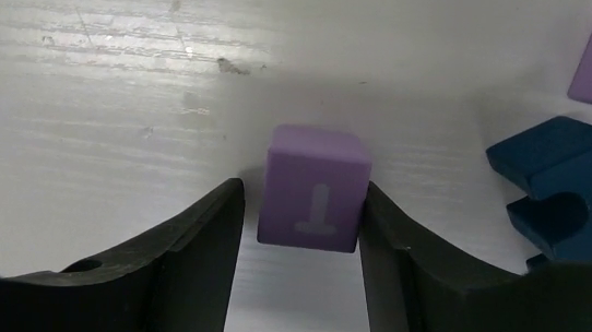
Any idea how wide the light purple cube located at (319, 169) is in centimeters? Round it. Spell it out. three centimetres
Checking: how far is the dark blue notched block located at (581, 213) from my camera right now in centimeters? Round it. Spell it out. thirteen centimetres
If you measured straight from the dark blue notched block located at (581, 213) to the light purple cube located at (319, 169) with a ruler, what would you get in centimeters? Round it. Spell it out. eight centimetres
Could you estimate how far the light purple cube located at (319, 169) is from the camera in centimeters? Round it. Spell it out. twelve centimetres
